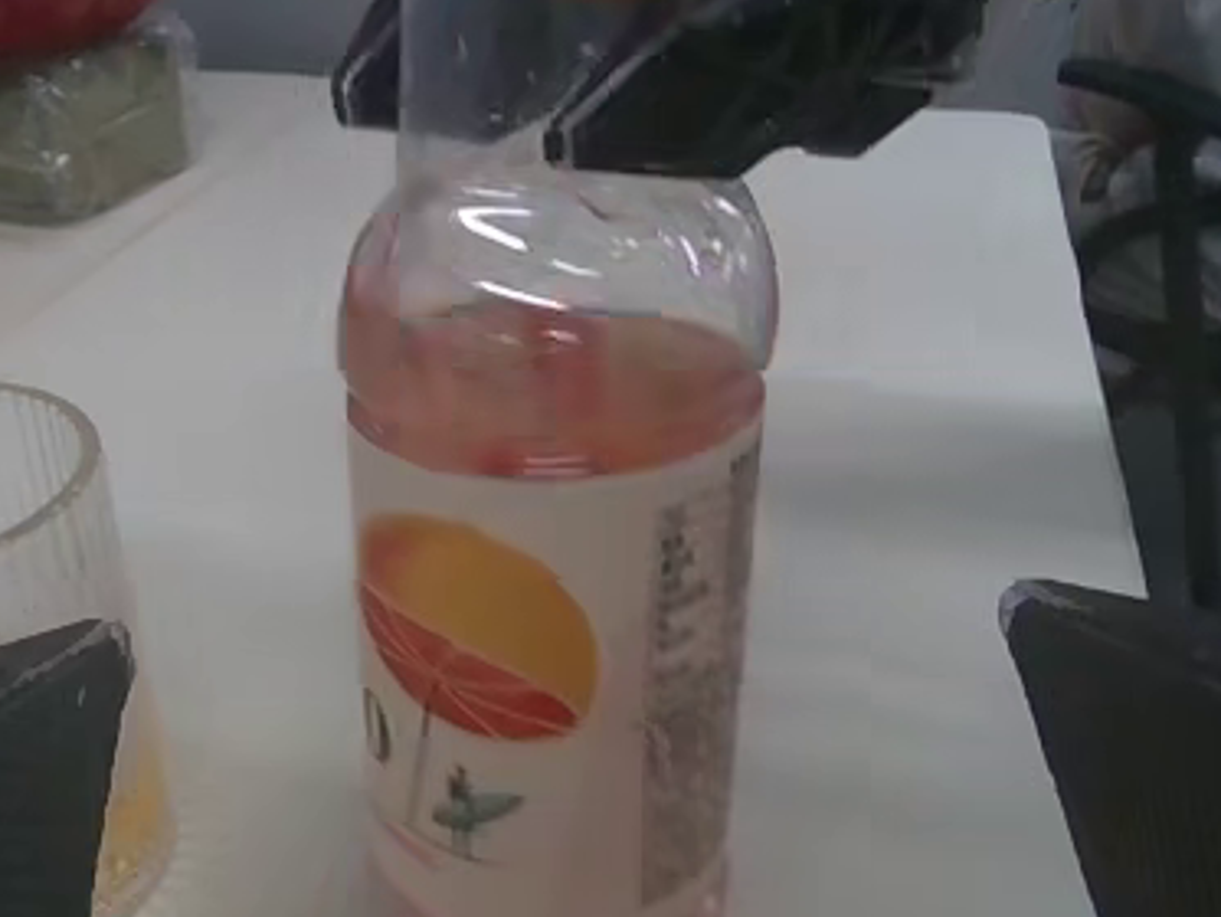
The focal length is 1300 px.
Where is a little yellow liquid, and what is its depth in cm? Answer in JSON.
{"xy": [486, 394], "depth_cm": 16.2}
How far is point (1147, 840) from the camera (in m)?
0.080
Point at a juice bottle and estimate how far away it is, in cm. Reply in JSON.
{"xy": [558, 332], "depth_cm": 15.9}
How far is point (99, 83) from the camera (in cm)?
57.2
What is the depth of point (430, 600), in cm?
17.6
